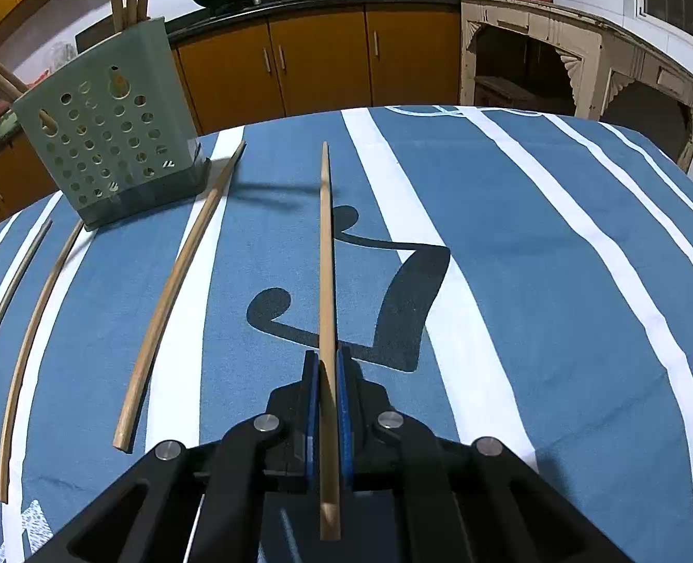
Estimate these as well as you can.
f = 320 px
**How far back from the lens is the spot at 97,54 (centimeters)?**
About 11.4 cm.

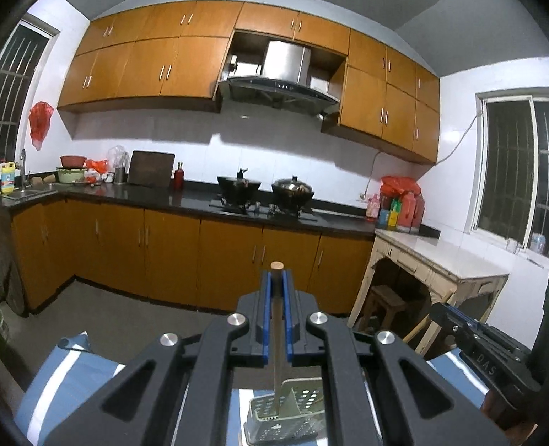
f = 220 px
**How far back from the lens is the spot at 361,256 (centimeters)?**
About 146.0 cm.

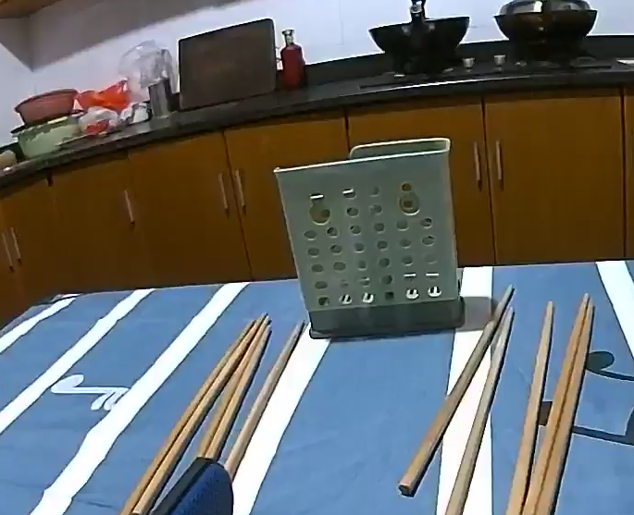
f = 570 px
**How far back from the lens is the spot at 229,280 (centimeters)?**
About 186.1 cm.

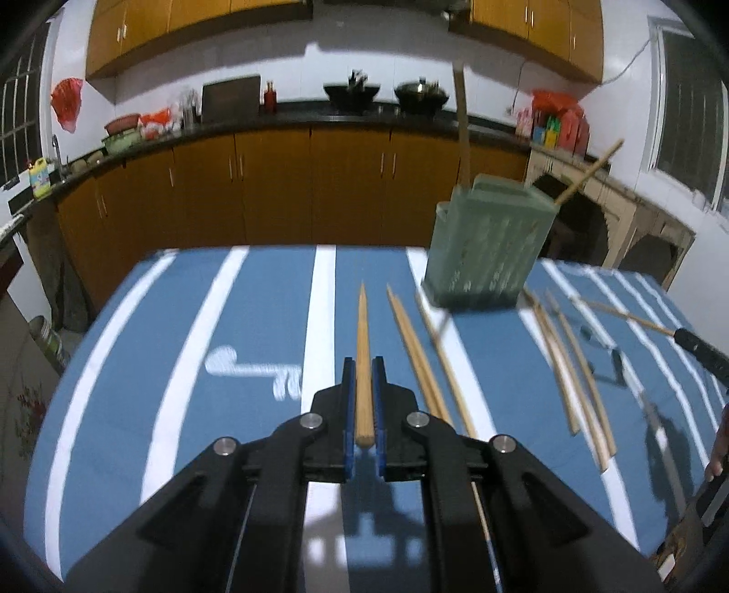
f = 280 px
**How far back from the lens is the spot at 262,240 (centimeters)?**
About 148.2 cm.

